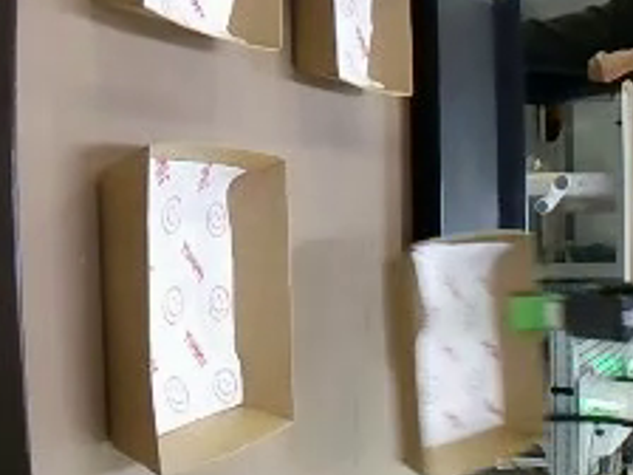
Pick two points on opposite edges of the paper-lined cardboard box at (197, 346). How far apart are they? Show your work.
Real span ≈ 15.4 cm
Opposite edges: (192, 144), (200, 464)
Span in pixels = √((200 - 192)² + (464 - 144)²) = 320 px
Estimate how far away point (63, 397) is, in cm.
41.2
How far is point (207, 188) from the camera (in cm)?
51.3
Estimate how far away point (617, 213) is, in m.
2.409
